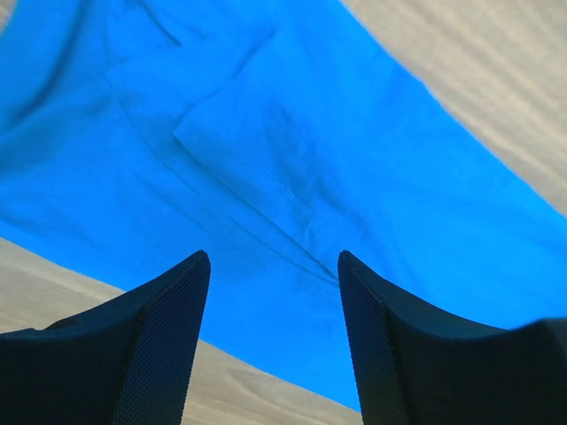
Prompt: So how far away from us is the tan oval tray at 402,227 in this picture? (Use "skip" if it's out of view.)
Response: skip

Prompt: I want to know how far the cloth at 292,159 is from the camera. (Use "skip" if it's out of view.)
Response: Around 20.9 cm.

